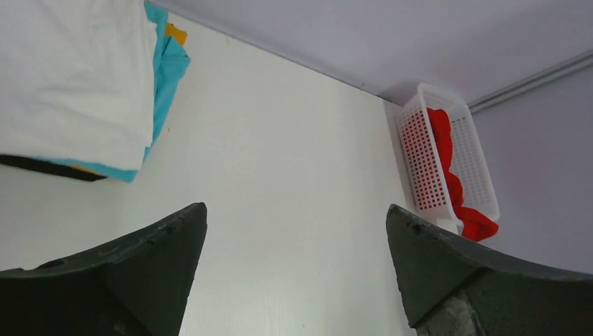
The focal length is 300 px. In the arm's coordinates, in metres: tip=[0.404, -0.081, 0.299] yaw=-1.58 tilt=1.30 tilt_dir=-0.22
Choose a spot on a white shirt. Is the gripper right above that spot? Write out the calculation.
White shirt: pixel (73, 77)
Going straight down, the gripper lands at: (152, 252)
Offset right in the image ≈ -0.117 m
Offset up in the image ≈ 0.152 m
Image right, in the arm's axes = (cos(yaw), sin(yaw)) = (cos(-1.58), sin(-1.58)) = (-0.009, -1.000)
Image up, in the arm's axes = (-sin(yaw), cos(yaw)) = (1.000, -0.009)
Move = offset right * image right + offset up * image up = -0.117 * (-0.009, -1.000) + 0.152 * (1.000, -0.009) = (0.153, 0.116) m
Target = tip + move = (0.404, -0.081) + (0.153, 0.116) = (0.557, 0.035) m
Distance to move = sqrt(0.153^2 + 0.116^2) = 0.192 m
Lined up (within 0.02 m)? 0.192 >= 0.02, so no
